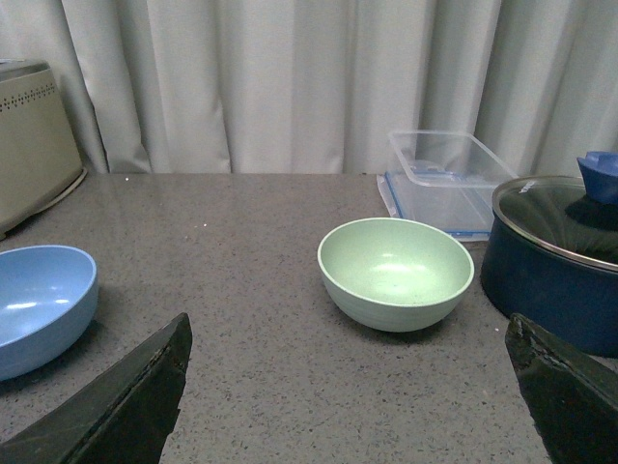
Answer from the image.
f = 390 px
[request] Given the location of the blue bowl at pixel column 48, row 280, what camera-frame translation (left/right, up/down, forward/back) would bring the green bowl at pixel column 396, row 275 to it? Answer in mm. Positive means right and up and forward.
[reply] -339, -3, -33
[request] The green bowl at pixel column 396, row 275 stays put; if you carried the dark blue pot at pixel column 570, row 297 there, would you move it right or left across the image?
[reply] left
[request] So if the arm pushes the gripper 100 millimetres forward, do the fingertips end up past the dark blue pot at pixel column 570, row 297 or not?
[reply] no
